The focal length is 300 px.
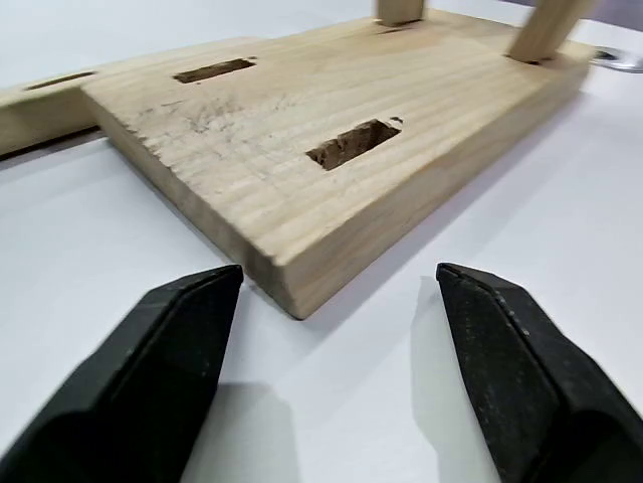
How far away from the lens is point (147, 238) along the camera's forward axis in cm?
11.8

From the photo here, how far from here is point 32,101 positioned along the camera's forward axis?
15.0cm

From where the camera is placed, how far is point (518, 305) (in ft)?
0.21

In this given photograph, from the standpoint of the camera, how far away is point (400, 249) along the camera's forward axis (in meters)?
0.12

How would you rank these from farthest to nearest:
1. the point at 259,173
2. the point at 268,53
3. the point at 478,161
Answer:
the point at 268,53, the point at 478,161, the point at 259,173

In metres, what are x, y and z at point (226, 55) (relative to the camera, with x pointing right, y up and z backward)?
(-0.064, 0.118, -0.180)

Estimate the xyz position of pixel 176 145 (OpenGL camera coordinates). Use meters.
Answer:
(-0.059, 0.041, -0.113)

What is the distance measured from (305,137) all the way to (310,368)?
0.08 meters

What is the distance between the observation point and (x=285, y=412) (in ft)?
0.26

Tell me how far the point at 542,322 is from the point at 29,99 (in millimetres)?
232

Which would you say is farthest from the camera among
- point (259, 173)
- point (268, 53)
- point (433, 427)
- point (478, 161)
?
point (268, 53)

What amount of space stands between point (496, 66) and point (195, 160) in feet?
0.55

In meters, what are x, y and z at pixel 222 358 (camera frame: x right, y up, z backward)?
(-0.032, -0.029, -0.087)

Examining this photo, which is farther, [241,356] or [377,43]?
[377,43]

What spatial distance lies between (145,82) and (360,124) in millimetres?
114

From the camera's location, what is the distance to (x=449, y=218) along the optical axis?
12.6 cm

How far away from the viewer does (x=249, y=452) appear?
74 millimetres

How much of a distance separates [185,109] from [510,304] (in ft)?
0.47

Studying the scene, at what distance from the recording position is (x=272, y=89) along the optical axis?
144 millimetres

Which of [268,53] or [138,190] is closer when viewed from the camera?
[138,190]

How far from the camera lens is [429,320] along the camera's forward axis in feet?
0.32

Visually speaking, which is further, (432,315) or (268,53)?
(268,53)

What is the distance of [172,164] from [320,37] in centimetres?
15.7
